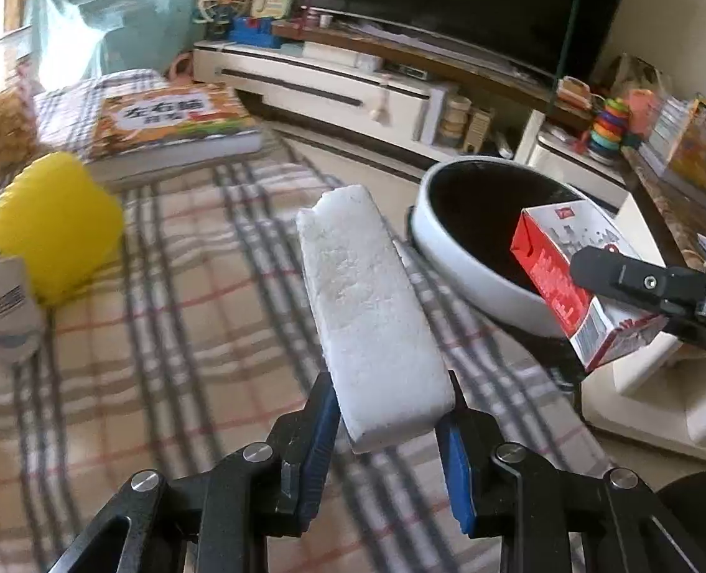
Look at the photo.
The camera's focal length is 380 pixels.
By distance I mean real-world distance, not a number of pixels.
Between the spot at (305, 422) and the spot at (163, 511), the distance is 0.042 metres.
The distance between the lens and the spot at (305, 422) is 0.091 metres.
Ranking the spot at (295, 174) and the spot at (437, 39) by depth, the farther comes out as the spot at (437, 39).
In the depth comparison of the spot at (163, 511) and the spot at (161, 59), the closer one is the spot at (163, 511).
